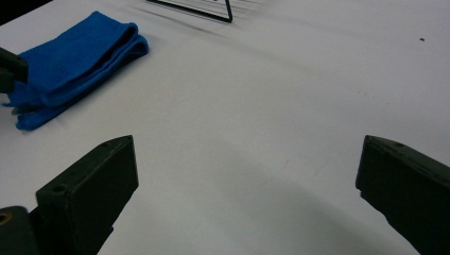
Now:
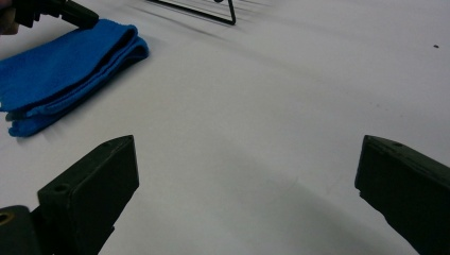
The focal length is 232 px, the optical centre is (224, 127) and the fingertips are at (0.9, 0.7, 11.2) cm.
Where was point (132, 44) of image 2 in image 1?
[133, 41]
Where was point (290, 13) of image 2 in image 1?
[285, 11]
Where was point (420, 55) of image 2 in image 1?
[408, 48]
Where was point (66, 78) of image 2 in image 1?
[68, 73]
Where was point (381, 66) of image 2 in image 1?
[372, 59]
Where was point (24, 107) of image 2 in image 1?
[30, 101]
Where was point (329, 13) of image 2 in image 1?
[324, 11]
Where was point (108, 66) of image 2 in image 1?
[110, 62]
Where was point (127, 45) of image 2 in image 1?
[128, 42]
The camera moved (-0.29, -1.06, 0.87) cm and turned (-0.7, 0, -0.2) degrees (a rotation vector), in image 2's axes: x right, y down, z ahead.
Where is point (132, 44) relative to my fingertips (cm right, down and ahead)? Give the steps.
Same point in image 1: (133, 41)
Lens distortion: small
Corrected for the turn = (133, 41) rotated by (0.7, 0, 0.2) degrees = (133, 37)
Parallax in y = 37 - 44 = -7 px, too small to triangulate
Estimated depth: about 24.4 cm
Right of the camera = (x - centre x) * depth / focal length = (132 - 224) * 24.4 / 232 = -9.7 cm
Down from the camera = (y - centre y) * depth / focal length = (44 - 127) * 24.4 / 232 = -8.7 cm
From the fingertips = (right, down, depth) - fingertips = (-9.7, -8.7, 24.4) - (0.9, 0.7, 11.2) = (-10.6, -9.4, 13.2) cm
Between the fingers? no
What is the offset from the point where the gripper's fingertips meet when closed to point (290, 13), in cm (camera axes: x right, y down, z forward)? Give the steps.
Same point in image 1: (285, 11)
Lens distortion: small
Corrected for the turn = (285, 11) rotated by (0.7, 0, 0.2) degrees = (286, 8)
Parallax in y = 8 - 13 = -5 px, too small to triangulate
Estimated depth: about 25.4 cm
Right of the camera = (x - centre x) * depth / focal length = (290 - 224) * 25.4 / 232 = 7.2 cm
Down from the camera = (y - centre y) * depth / focal length = (13 - 127) * 25.4 / 232 = -12.5 cm
From the fingertips = (right, down, depth) - fingertips = (7.2, -12.5, 25.4) - (0.9, 0.7, 11.2) = (6.3, -13.2, 14.2) cm
Between the fingers? no
